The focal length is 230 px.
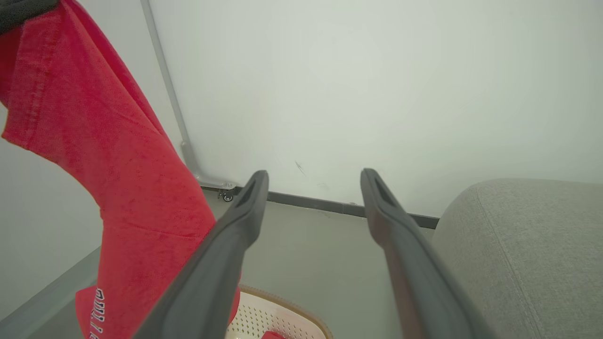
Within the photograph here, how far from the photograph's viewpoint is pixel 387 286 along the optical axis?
2.064ft

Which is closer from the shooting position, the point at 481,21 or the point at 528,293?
the point at 528,293

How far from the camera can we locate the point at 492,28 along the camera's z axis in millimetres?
475

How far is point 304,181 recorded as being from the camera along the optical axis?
872 mm

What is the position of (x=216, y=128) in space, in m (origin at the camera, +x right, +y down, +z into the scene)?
(-0.329, -0.225, 0.890)

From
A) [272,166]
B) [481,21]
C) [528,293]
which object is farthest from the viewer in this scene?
[272,166]

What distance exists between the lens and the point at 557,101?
0.494 m

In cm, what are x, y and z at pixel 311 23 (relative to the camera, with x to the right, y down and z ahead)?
(2.3, -42.4, 60.0)

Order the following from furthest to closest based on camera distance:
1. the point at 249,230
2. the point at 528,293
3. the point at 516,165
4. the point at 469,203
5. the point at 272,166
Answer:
the point at 272,166
the point at 516,165
the point at 469,203
the point at 528,293
the point at 249,230

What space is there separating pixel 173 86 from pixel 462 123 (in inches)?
37.67

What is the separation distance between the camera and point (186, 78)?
2.711 feet

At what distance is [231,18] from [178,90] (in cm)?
34.5

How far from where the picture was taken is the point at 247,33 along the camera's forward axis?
2.209 ft

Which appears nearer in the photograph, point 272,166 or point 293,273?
point 293,273

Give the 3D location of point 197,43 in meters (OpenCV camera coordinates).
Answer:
(-0.342, -0.466, 0.745)

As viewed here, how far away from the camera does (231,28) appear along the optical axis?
68.1cm

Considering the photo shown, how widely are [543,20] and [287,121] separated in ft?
2.099

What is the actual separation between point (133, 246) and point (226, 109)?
0.711 m

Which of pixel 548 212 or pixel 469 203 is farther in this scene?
pixel 469 203

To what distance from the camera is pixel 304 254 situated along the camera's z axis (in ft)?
2.425

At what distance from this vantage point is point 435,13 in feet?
1.635

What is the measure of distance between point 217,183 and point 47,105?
83.0 cm
